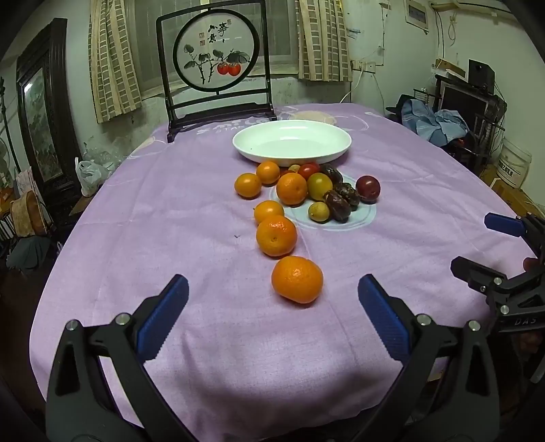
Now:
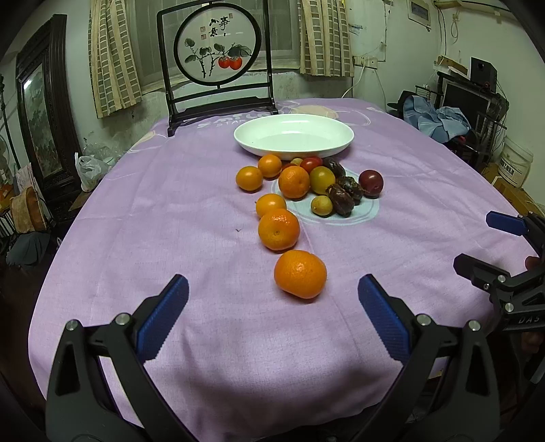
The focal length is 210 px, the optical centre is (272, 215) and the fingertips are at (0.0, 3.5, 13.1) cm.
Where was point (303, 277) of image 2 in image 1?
[299, 282]
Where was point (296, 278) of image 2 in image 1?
[292, 283]
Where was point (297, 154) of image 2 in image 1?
[295, 161]
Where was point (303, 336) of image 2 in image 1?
[300, 340]
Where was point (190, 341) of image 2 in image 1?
[190, 345]
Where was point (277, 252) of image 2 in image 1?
[274, 258]
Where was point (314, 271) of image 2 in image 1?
[310, 276]
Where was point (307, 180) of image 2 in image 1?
[305, 186]
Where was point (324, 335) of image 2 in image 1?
[320, 339]
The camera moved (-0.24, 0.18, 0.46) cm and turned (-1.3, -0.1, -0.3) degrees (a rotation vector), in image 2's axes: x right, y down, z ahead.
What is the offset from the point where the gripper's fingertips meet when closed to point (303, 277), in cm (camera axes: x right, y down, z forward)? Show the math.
Same point in image 1: (299, 282)
Lens distortion: small
Without the rotation = (299, 282) rotated by (1.3, 0.1, 0.3) degrees = (299, 277)
Parallax in x = 299 − 303 = -4 px, too small to triangulate
Depth ≈ 15.5 cm
Right of the camera ≈ 2.4 cm
Down from the camera ≈ 4.8 cm
Offset = (right, down, depth) − fingertips = (2.4, 4.8, 15.5) − (0.0, 3.5, 13.1) = (2.4, 1.3, 2.4) cm
Between the fingers? no
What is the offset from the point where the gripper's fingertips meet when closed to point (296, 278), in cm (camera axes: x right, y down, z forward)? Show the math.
Same point in image 1: (292, 283)
Lens distortion: small
Without the rotation = (292, 283) rotated by (1.3, 0.1, 0.3) degrees = (292, 278)
Parallax in x = 292 − 296 = -4 px, too small to triangulate
Depth ≈ 15.6 cm
Right of the camera ≈ 1.8 cm
Down from the camera ≈ 4.9 cm
Offset = (right, down, depth) − fingertips = (1.8, 4.9, 15.6) − (0.0, 3.5, 13.1) = (1.8, 1.4, 2.5) cm
Between the fingers? no
